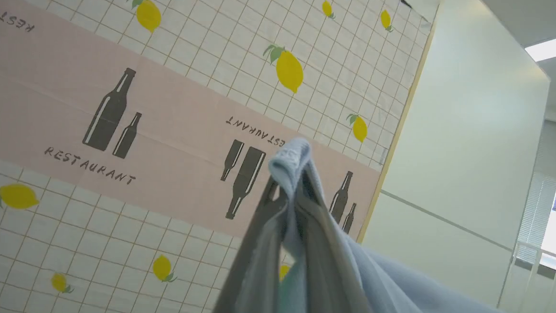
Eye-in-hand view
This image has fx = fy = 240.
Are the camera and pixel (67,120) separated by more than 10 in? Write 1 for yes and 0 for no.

1

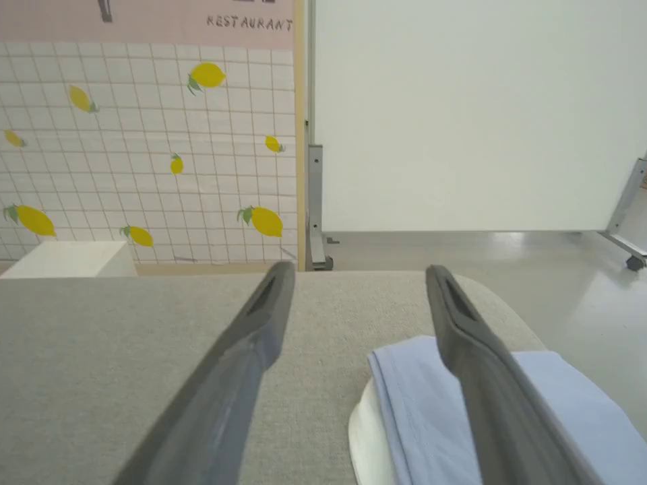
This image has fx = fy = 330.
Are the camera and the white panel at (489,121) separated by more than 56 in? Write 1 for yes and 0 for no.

0

